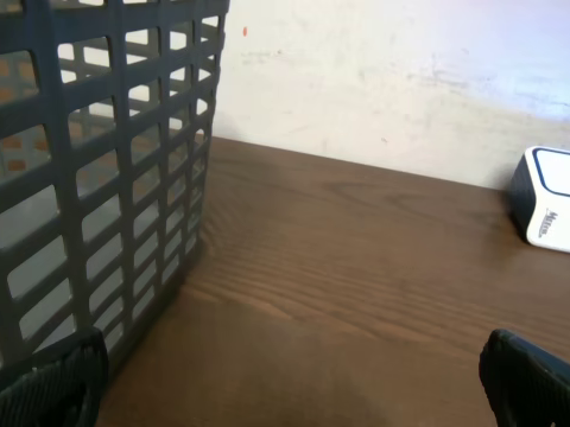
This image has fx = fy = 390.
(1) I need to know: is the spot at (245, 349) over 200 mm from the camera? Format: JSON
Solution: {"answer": true}
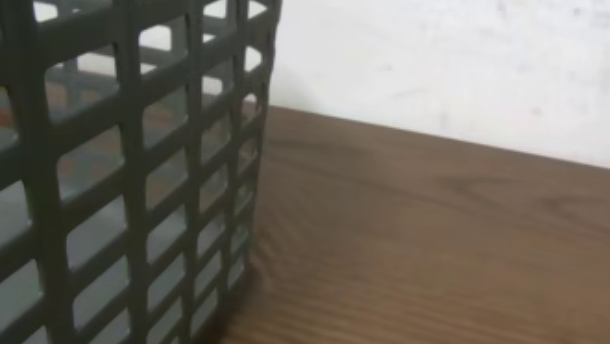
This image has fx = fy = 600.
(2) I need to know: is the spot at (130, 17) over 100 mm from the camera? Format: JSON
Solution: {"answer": true}
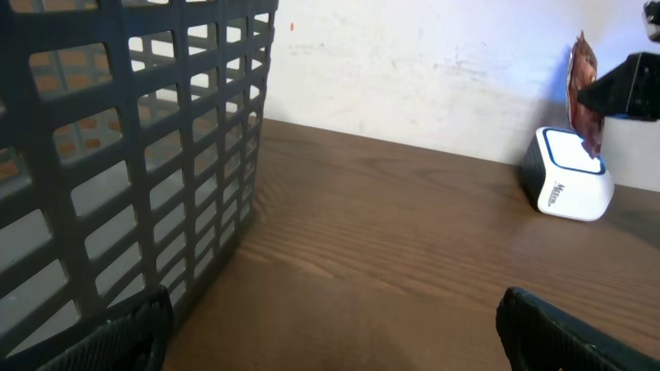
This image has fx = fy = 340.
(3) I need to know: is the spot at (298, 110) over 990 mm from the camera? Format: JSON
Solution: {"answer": false}
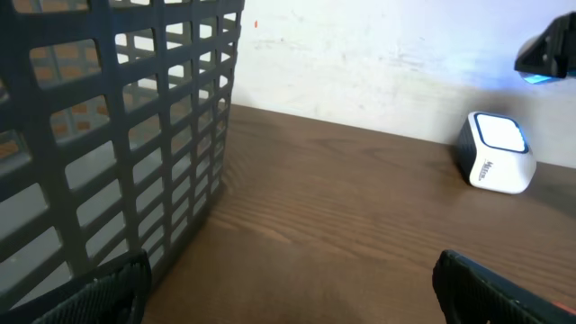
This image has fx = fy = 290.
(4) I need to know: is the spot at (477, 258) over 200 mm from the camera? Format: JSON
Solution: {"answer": true}
